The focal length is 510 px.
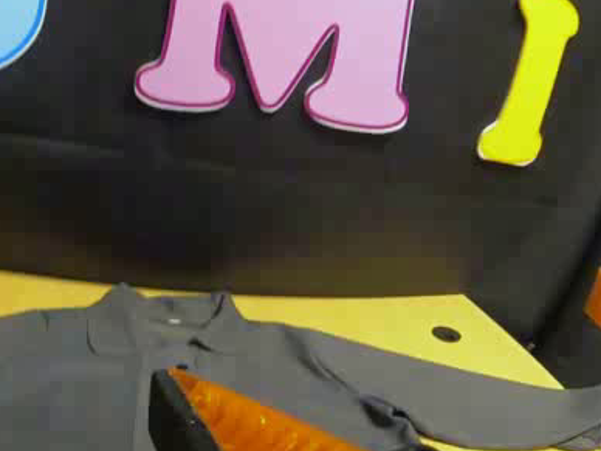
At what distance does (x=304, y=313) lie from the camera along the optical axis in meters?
0.753

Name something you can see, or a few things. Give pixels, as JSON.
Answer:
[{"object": "table", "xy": [502, 329]}]

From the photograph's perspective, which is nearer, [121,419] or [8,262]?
[121,419]

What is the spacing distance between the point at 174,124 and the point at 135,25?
0.472 ft

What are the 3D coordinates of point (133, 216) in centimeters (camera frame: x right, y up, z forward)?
(-22.3, 1.4, 63.9)

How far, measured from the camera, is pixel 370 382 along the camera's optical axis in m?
0.571

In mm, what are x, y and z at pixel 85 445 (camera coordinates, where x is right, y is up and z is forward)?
(-162, -230, 381)

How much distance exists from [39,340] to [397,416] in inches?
16.24

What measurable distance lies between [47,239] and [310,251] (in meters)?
0.392

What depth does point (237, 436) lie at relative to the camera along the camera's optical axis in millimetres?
130

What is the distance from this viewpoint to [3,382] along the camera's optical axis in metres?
0.410

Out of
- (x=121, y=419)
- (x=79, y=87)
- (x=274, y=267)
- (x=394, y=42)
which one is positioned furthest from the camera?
(x=274, y=267)

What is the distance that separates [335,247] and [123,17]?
1.587ft

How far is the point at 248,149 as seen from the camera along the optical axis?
2.056ft

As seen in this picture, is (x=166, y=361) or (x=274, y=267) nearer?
(x=166, y=361)

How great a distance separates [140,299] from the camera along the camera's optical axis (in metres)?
0.636

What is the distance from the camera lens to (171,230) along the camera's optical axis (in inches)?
26.29

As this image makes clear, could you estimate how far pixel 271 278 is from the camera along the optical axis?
0.774 m
